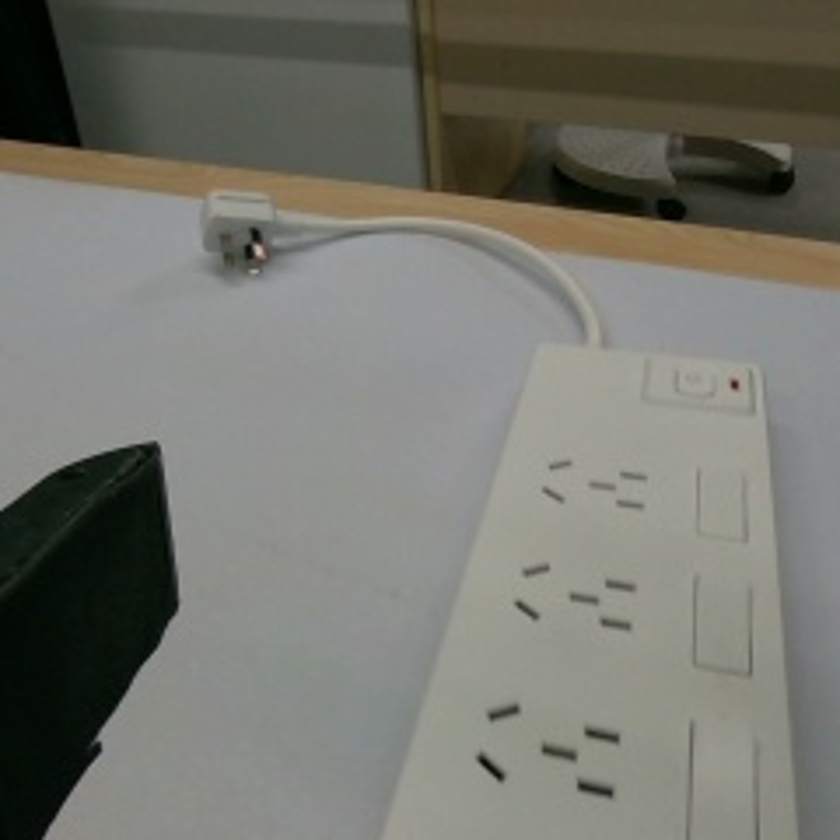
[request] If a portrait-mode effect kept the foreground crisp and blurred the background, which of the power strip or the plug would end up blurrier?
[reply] The plug.
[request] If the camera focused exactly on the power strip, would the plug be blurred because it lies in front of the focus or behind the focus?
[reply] Behind the focus.
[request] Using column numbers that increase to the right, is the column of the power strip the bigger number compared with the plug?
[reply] Yes.
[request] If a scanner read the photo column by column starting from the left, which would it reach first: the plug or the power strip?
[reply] The plug.
